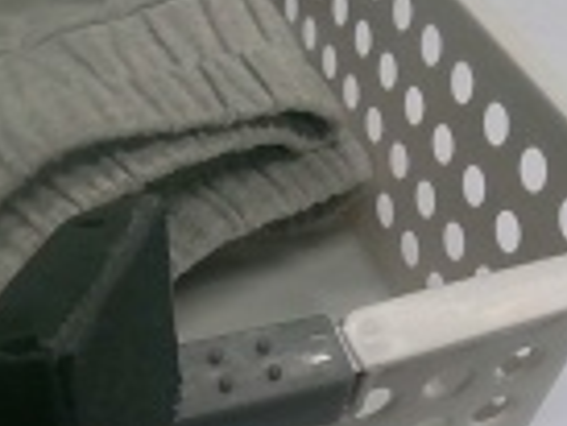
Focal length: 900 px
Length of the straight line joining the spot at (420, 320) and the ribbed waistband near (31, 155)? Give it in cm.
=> The spot at (420, 320) and the ribbed waistband near (31, 155) are 9.0 cm apart.
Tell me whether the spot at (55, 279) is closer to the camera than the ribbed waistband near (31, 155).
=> yes
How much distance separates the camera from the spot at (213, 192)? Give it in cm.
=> Looking through the camera, the spot at (213, 192) is about 20.8 cm away.
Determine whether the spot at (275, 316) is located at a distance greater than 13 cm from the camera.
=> yes
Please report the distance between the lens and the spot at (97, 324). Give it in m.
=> The spot at (97, 324) lies at roughly 0.083 m from the camera.
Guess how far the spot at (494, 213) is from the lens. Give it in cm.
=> From the lens, the spot at (494, 213) is about 18.8 cm away.
